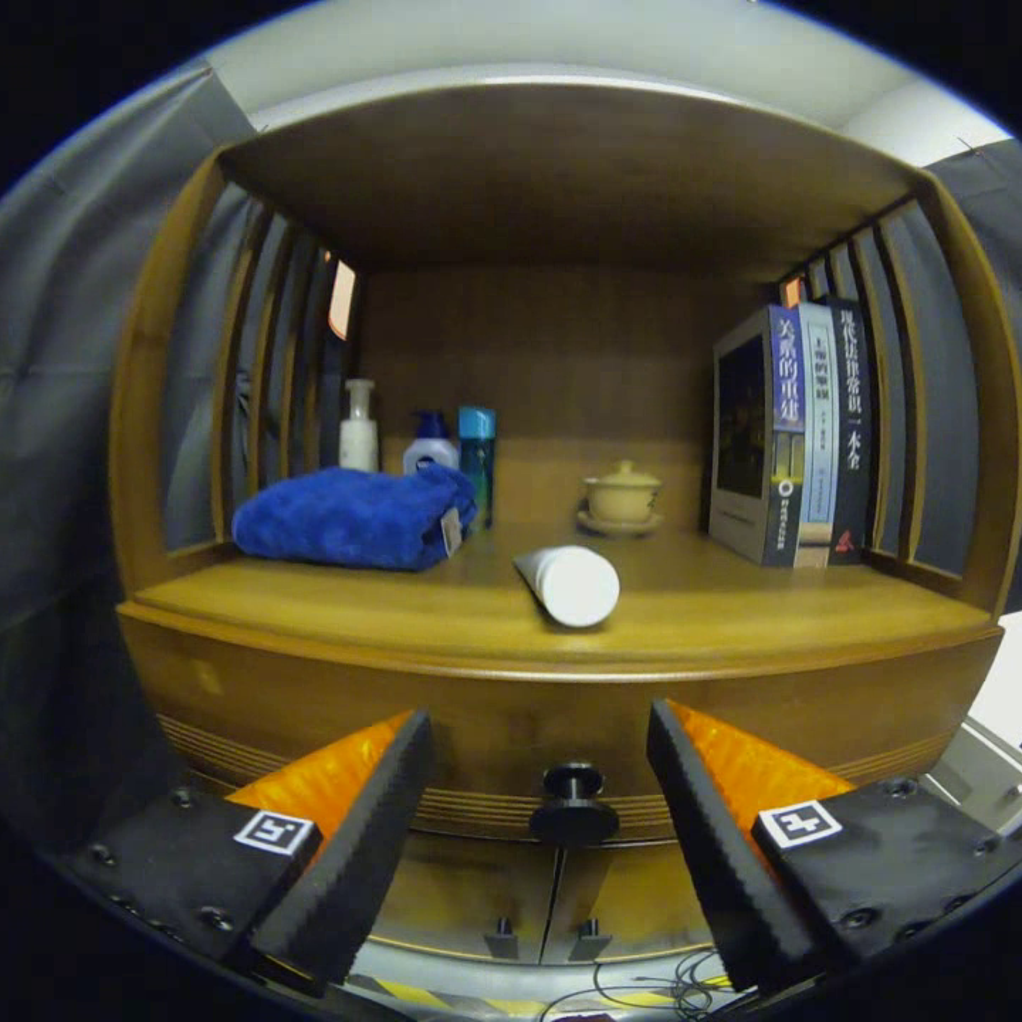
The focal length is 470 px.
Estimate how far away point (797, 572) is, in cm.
32.6
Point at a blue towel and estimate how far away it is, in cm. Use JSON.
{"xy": [338, 515], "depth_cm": 30.9}
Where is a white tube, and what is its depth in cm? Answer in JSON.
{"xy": [571, 577], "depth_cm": 21.9}
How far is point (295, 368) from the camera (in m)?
0.38
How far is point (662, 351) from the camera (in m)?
0.50
